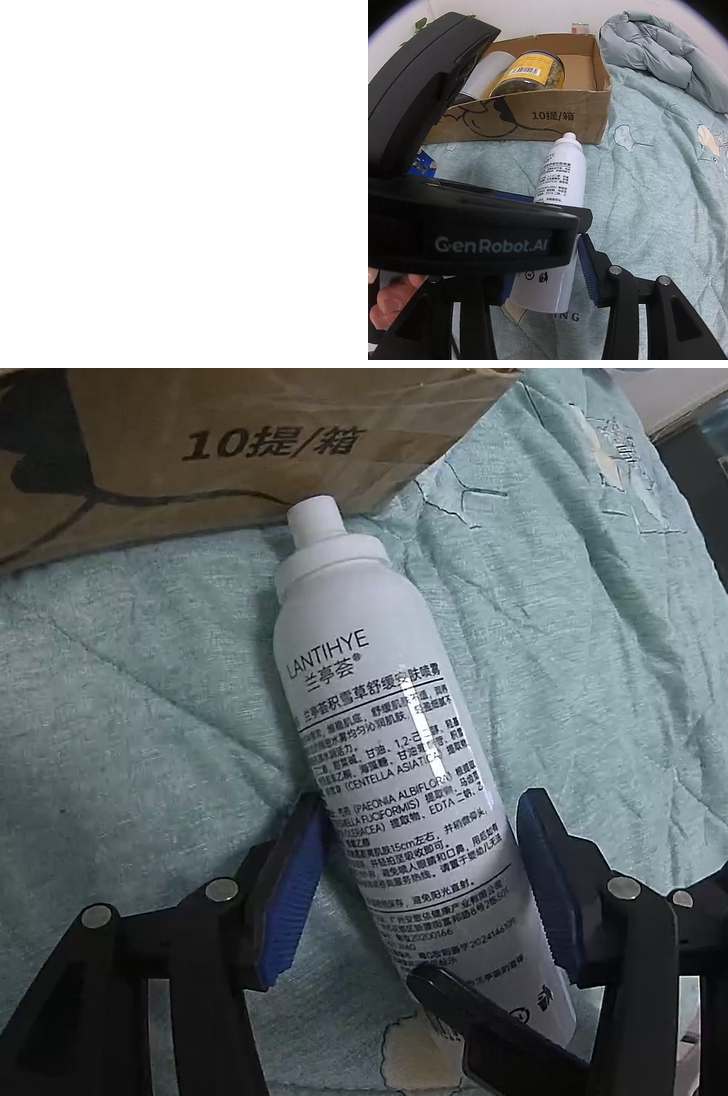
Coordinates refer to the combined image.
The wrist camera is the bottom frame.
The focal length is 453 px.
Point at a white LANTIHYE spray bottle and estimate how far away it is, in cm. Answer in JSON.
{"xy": [386, 762], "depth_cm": 9.6}
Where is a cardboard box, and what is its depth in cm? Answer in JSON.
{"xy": [133, 468], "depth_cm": 7.0}
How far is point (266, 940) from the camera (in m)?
0.065
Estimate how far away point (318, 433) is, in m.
0.089
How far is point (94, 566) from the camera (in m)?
0.095
